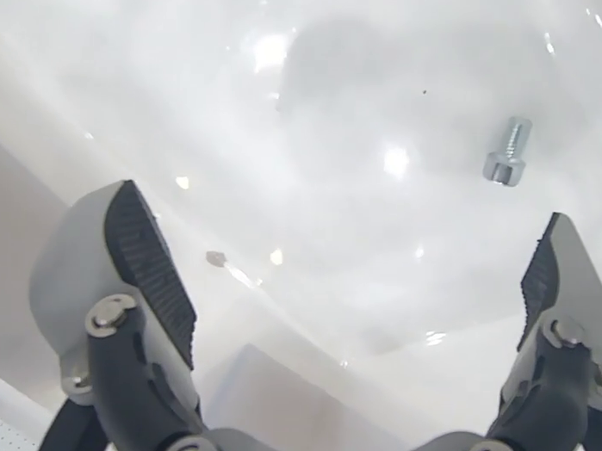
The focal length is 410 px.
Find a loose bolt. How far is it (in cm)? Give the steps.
Position in the image: (505, 151)
Endpoints: (499, 183), (519, 117)
Span in the image = sqrt((519 - 499)**2 + (183 - 117)**2) = 69 px
Actual span ~ 2.4 cm
Distance = focal length * actual span / span in the image = 410 * 2.4 / 69 = 14.3 cm
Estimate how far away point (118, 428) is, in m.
0.070
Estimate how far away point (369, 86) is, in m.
0.142
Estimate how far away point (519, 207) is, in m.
0.153
